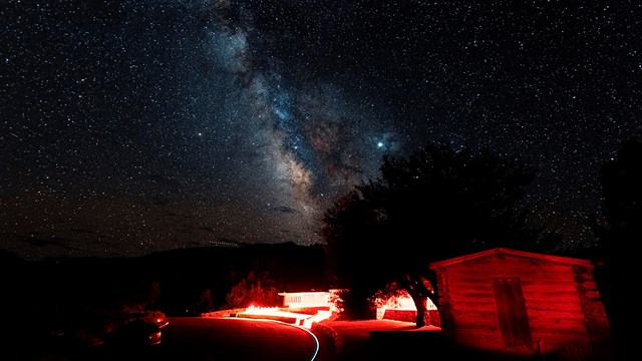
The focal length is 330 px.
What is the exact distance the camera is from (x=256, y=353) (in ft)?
49.5

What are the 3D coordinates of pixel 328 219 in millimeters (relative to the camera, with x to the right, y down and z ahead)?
(533, 2734, 23703)

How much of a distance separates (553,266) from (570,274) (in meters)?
0.52

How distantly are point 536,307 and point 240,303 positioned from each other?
119 feet

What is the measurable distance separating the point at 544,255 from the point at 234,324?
2374 cm

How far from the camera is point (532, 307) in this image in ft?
38.9

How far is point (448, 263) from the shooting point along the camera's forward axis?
14.1 m

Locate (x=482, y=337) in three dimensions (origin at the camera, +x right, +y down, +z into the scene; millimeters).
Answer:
(6179, 6025, 12852)

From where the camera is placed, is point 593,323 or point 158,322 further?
point 158,322

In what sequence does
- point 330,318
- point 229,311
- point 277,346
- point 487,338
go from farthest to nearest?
point 229,311 > point 330,318 > point 277,346 > point 487,338

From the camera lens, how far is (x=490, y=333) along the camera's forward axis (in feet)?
41.5

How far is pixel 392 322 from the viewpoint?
22312 millimetres

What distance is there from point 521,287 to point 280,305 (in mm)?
33438

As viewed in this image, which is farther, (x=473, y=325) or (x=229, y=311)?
(x=229, y=311)

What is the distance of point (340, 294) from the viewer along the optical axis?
72.3 feet

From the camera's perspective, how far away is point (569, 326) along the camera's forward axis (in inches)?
436

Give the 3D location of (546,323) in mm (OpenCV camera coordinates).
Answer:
(7760, 4926, 11539)

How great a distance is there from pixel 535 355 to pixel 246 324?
21695 millimetres

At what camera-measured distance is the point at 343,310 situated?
23.5 metres

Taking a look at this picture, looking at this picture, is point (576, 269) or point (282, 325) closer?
point (576, 269)

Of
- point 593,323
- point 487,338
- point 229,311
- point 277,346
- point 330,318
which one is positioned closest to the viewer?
point 593,323

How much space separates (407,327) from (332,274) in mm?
5873

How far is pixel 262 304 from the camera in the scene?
41312mm
